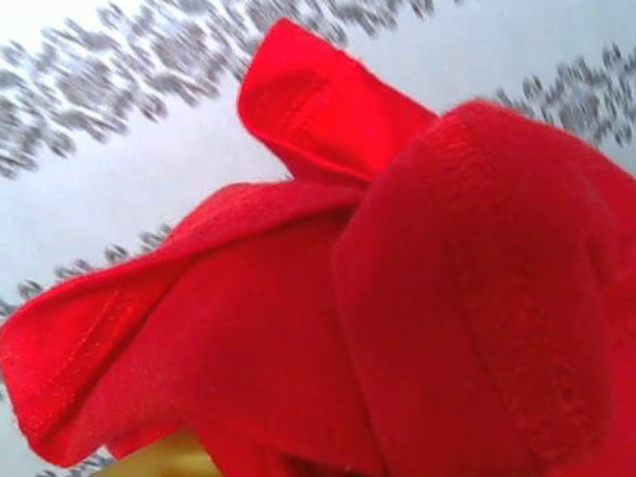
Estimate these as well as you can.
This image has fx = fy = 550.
(1) Checking: how far is point (545, 452) from my camera right now (cm)?
Solution: 6.6 cm
(2) Checking: how far is point (326, 431) from my camera right now (cm)?
Solution: 7.1 cm
(3) Checking: how far is point (154, 16) from my camera right now (cm)?
Solution: 30.9 cm
(4) Checking: how far is point (158, 79) from my camera right now (cm)?
Solution: 32.0 cm
(5) Checking: how far is point (537, 30) from my camera right now (cm)?
Solution: 36.2 cm
(6) Checking: how far is point (438, 444) from my camera right now (cm)?
Solution: 6.8 cm
(7) Can you measure point (158, 79) to point (154, 16) (cm)?
Solution: 3.6 cm
